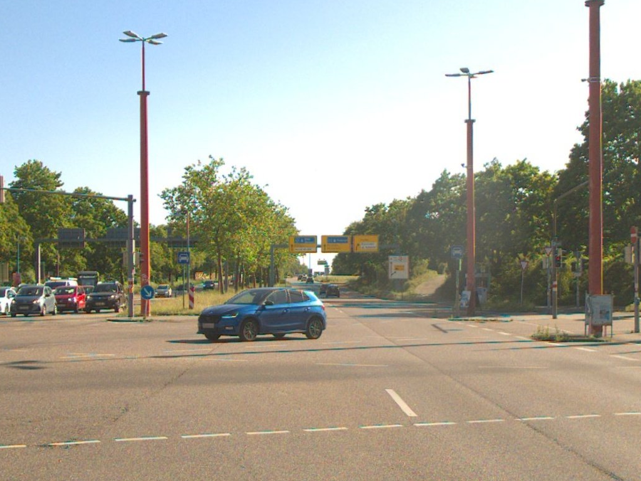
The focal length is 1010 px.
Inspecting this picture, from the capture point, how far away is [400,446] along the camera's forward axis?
10.0 metres

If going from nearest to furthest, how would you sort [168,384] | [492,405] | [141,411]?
[141,411] → [492,405] → [168,384]

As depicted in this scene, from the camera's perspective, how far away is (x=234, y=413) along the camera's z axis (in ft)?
40.7

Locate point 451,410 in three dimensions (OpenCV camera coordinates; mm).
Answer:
(1683, 2073, 12951)

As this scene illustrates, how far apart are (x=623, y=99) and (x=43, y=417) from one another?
6113cm

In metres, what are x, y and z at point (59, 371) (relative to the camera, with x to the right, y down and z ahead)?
(-4.67, 2.23, 17.92)

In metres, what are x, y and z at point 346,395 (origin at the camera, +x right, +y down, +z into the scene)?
(0.36, 2.10, 14.30)

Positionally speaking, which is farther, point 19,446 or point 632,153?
point 632,153

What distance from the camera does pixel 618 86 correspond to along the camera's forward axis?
226ft

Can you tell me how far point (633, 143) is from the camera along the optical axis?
65.3 metres

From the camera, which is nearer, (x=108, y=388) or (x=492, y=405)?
(x=492, y=405)

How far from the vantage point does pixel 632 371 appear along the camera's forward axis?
731 inches

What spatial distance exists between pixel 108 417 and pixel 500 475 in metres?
5.14

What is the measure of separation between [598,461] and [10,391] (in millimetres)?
8885

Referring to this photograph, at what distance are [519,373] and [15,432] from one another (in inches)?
395

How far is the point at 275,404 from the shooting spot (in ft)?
43.9

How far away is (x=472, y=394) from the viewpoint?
1467 cm

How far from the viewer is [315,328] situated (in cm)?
2959

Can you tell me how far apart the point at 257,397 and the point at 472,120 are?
142 ft

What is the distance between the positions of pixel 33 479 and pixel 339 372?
33.1 ft

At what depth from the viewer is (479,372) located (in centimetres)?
1854

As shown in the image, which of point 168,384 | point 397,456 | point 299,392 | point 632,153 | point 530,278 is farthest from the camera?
point 530,278
